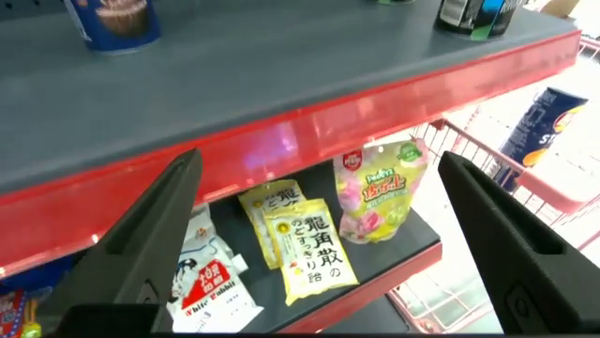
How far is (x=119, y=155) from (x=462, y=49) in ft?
0.90

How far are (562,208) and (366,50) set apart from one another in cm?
38.9

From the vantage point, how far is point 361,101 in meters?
0.22

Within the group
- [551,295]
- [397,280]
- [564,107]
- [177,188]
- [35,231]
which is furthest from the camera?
[397,280]

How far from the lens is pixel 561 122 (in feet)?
1.58

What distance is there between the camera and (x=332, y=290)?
0.54 m

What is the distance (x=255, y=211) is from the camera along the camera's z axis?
638 mm

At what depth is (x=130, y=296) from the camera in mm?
73

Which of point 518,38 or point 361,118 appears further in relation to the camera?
point 518,38

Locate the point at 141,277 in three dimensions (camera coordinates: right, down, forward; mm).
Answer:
(-40, 26, 78)

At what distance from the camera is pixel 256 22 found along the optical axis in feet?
1.07

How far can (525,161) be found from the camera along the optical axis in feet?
1.75

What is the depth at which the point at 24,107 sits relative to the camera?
0.703 feet

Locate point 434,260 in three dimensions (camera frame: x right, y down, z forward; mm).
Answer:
(281, 177, 629)

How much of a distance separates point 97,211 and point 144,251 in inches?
4.66

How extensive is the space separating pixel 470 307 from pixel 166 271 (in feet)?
3.70

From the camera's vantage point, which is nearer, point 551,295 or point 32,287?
point 551,295
